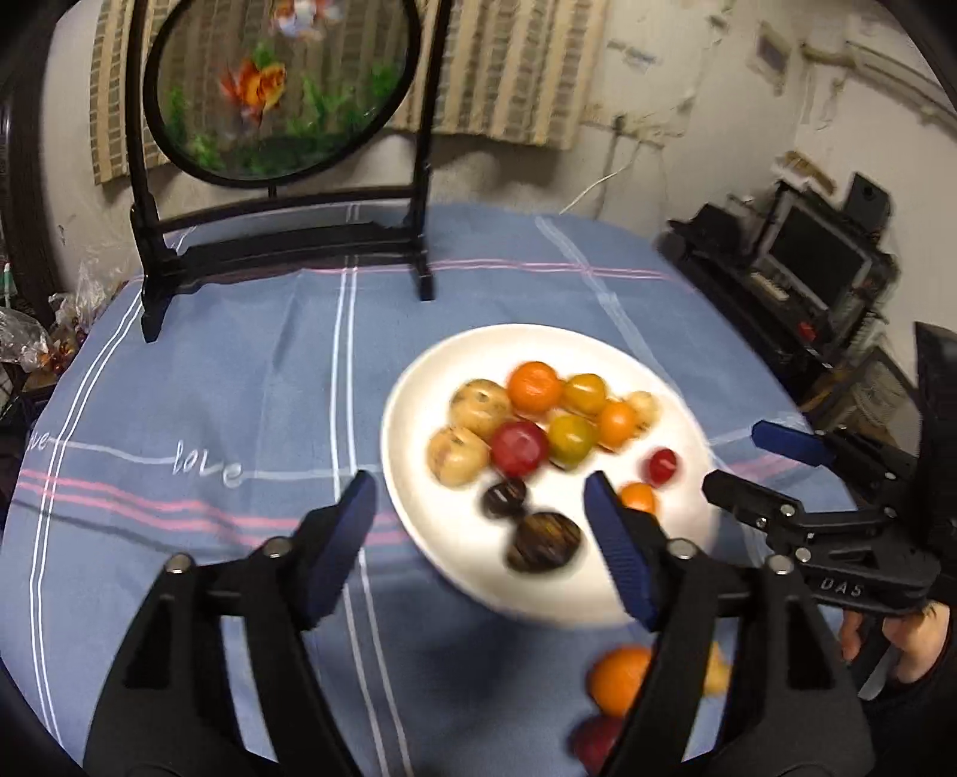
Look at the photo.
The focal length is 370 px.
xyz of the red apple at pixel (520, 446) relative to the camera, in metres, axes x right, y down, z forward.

(0.026, 0.042, 0.227)

